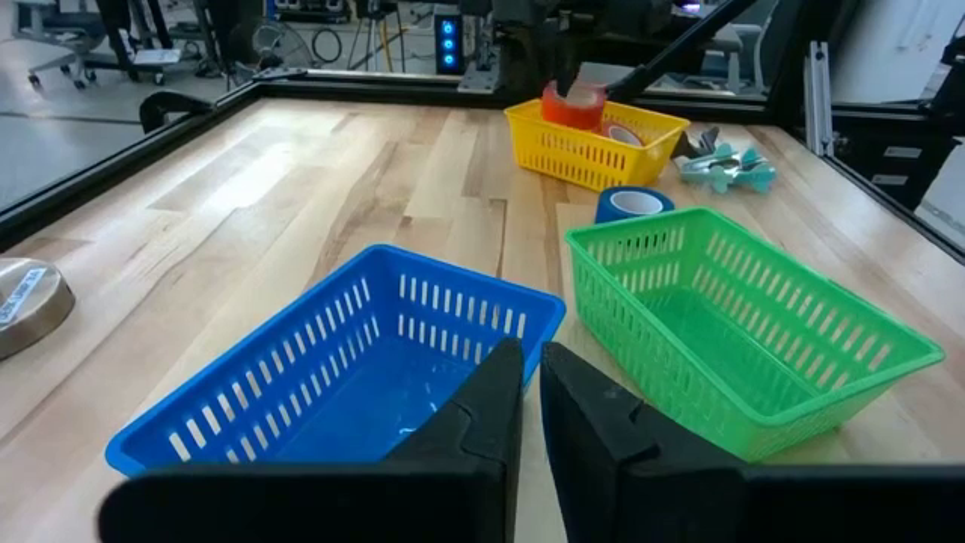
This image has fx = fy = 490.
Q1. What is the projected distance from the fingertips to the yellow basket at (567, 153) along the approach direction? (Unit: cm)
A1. 40.6

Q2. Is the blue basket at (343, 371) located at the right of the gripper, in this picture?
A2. Nope

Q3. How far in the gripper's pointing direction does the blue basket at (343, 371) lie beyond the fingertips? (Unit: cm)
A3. 13.3

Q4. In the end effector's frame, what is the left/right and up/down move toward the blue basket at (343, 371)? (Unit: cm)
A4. 8.8 left, 8.2 down

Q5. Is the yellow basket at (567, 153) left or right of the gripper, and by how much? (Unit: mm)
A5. 70 right

